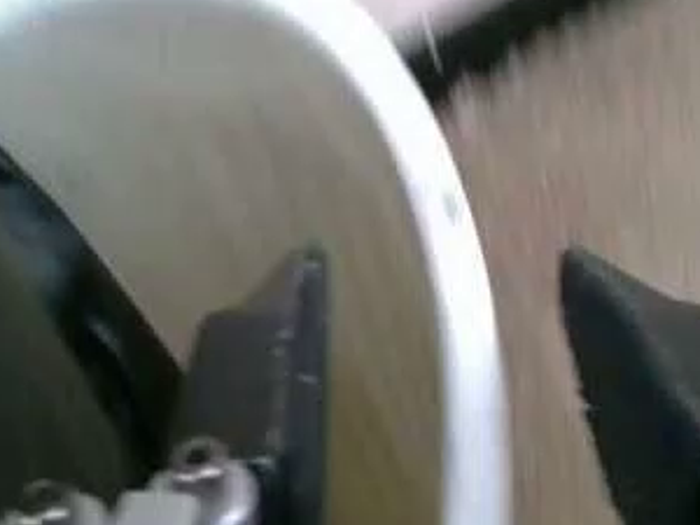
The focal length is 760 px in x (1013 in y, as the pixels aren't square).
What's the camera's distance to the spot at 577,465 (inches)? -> The depth is 16.1 inches.
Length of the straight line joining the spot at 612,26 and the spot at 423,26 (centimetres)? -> I get 14.3 centimetres.
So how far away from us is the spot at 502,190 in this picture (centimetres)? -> About 50.0 centimetres from the camera.
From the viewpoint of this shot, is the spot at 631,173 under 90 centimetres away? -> yes
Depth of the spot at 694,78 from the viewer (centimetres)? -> It's about 49.8 centimetres away.
